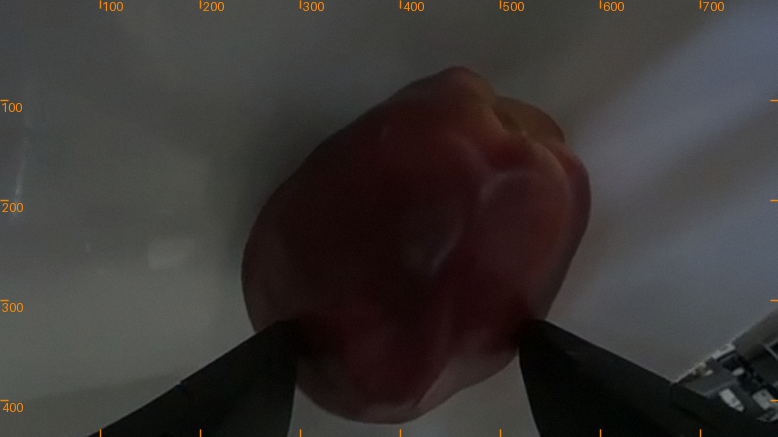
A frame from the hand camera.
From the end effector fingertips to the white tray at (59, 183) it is 0.079 metres.
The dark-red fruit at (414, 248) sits 0.026 metres from the gripper's fingertips.
